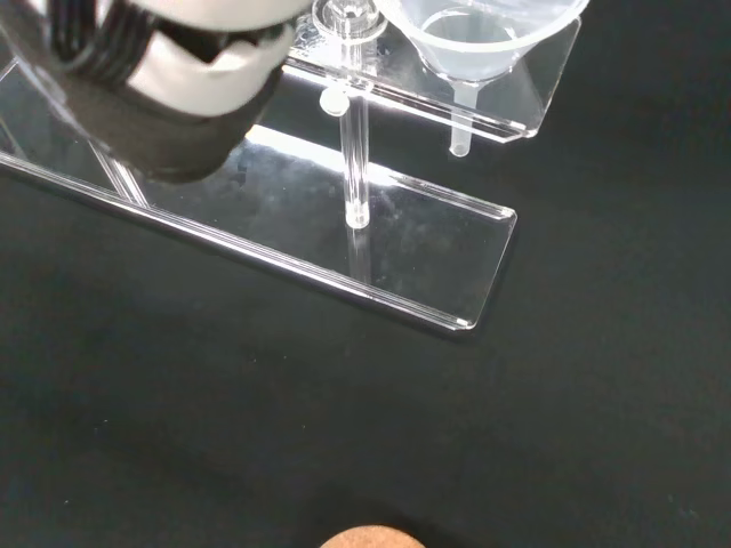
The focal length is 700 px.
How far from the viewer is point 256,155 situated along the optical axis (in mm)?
501

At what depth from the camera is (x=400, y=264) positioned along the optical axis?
45.4cm

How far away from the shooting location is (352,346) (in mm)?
428

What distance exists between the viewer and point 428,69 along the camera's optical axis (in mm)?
298

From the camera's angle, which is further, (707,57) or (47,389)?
(707,57)

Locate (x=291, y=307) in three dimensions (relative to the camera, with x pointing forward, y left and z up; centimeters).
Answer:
(44.2, 4.9, -2.1)

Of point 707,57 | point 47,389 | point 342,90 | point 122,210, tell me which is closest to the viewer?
point 342,90

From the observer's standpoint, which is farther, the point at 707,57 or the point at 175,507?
the point at 707,57

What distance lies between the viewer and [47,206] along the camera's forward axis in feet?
1.591

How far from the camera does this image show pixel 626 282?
44.6cm

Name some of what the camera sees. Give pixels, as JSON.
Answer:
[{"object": "funnel", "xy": [488, 34]}]

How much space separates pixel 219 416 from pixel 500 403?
0.538 feet

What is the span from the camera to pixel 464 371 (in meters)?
0.418

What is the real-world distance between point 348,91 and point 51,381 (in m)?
0.251

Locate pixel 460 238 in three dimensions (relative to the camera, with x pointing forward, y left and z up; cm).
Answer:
(46.2, -6.1, 2.5)

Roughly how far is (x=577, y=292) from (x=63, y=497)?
325mm

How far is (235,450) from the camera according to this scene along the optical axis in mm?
398

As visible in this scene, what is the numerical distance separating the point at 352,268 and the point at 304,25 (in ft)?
0.584
